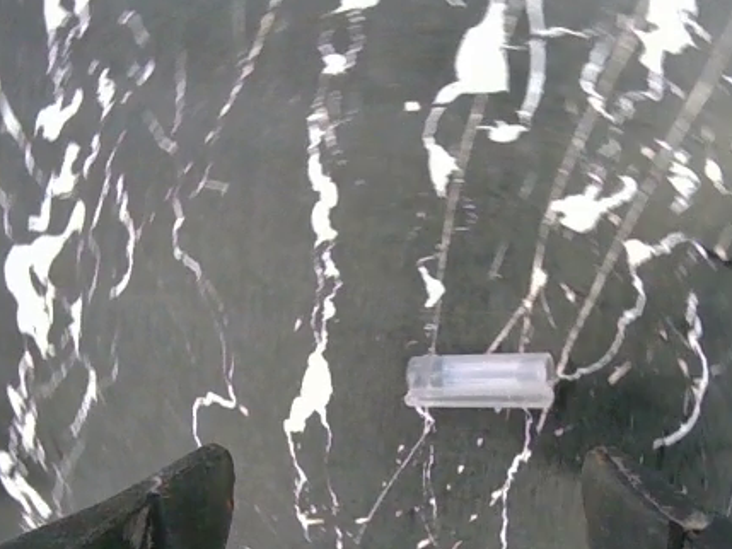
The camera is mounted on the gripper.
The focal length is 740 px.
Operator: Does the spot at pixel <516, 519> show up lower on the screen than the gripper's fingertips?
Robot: yes
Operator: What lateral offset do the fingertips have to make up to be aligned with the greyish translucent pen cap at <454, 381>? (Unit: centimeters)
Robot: 1.2 cm right
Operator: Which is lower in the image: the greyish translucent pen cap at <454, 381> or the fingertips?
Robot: the fingertips
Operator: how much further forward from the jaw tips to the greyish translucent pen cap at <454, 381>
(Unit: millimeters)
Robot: 50 mm
